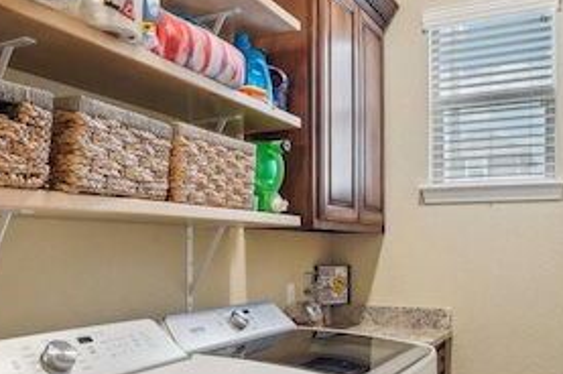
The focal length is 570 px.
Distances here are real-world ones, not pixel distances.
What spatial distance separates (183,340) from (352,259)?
1.54 m

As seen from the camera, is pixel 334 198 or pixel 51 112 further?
pixel 334 198

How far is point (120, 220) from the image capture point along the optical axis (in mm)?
1546

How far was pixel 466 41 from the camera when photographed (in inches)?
110

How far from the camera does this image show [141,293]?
5.61 ft

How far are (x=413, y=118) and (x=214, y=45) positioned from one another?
1560 mm

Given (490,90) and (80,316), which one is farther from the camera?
(490,90)

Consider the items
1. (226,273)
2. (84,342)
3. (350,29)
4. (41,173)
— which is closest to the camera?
(41,173)

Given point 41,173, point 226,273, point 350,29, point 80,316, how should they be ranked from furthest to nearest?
point 350,29
point 226,273
point 80,316
point 41,173

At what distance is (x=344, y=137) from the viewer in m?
2.39

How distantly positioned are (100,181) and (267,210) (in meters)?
0.80

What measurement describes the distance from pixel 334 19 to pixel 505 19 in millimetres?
907

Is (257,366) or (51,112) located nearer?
(51,112)

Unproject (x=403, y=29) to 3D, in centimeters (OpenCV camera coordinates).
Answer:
(61, -77, 294)

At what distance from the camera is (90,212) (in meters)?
1.19

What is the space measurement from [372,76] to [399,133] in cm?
32

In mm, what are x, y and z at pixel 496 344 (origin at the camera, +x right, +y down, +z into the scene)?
(1002, 737, 2551)

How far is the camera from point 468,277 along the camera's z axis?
8.68ft

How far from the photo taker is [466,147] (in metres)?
2.75

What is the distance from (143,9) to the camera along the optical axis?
1261 mm

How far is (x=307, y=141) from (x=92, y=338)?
1.15 m

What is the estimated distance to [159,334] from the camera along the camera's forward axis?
1.44m

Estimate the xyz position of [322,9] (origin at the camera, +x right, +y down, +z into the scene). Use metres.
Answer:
(0.16, -0.66, 2.25)
